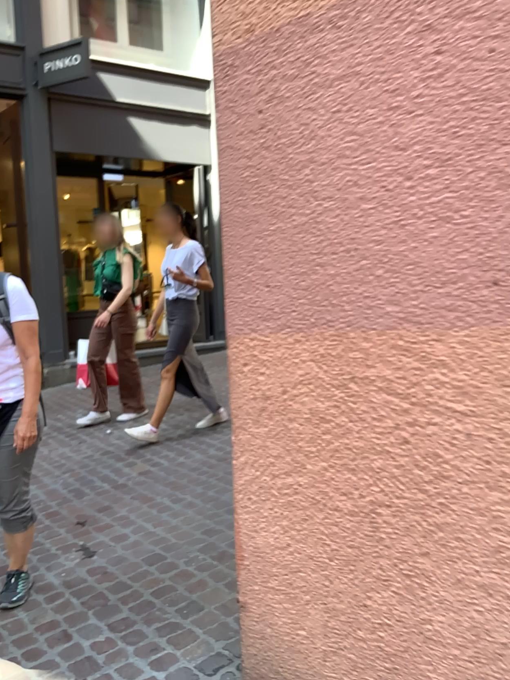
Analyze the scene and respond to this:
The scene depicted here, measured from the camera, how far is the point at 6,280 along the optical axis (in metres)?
2.46

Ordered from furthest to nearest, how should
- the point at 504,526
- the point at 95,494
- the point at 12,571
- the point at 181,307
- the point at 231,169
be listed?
the point at 181,307 > the point at 95,494 > the point at 12,571 > the point at 231,169 > the point at 504,526

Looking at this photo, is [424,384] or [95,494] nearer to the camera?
[424,384]

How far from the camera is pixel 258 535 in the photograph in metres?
1.85

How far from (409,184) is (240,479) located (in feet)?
3.13

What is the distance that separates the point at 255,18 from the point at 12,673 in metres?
2.11

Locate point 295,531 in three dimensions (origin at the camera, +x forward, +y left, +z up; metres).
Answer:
(1.76, -0.11, -0.51)

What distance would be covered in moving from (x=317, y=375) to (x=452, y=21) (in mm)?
843

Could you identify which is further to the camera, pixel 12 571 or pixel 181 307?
pixel 181 307

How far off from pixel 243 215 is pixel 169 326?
316 centimetres

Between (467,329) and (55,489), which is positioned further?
(55,489)

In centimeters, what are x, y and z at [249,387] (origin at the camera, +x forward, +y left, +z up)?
(182, 2, -13)

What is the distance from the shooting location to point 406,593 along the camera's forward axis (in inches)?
60.6

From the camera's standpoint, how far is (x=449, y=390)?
55.3 inches

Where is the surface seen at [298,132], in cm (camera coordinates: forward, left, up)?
(161, -11, 51)

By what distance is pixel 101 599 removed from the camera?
257cm

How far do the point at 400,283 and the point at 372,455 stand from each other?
41cm

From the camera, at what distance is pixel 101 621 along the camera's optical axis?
2422 millimetres

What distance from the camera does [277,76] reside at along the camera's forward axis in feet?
5.36

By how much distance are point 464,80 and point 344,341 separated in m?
0.63

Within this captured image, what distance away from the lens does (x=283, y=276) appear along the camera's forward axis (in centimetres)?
170

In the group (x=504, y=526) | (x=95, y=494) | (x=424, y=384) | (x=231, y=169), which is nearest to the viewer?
(x=504, y=526)

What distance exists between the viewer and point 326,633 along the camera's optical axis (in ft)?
5.66
